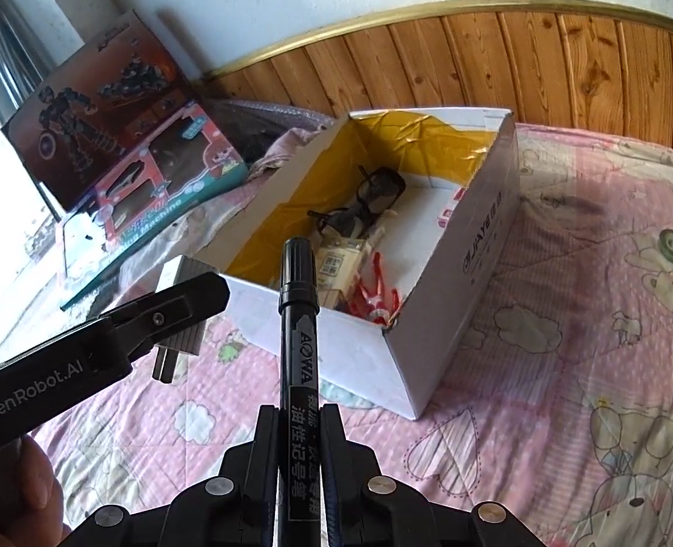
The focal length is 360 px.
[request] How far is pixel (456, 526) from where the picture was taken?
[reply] Approximately 6.5 cm.
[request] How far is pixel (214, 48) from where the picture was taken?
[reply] Approximately 68.8 cm.
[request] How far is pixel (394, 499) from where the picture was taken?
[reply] Approximately 7.1 cm.
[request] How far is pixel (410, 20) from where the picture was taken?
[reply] Approximately 47.2 cm.
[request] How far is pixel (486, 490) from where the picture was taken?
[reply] Approximately 20.4 cm.
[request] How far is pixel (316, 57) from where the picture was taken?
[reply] Approximately 60.9 cm.
